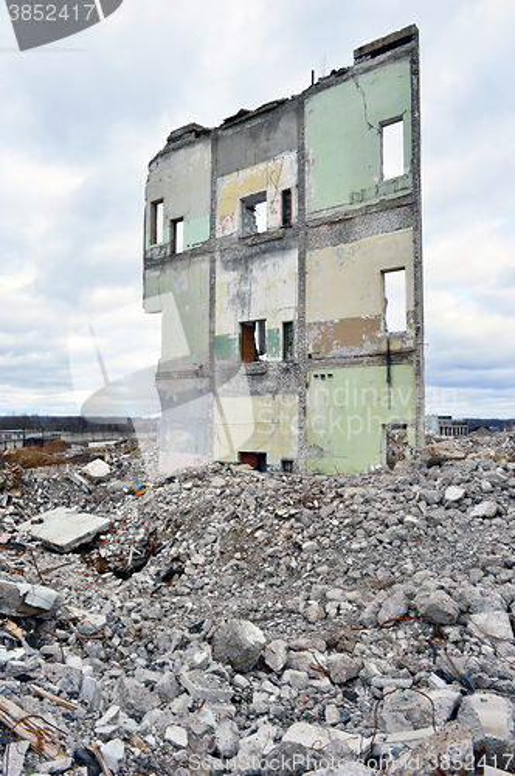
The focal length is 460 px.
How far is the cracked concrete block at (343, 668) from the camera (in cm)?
367.2
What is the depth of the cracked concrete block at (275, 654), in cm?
399.5
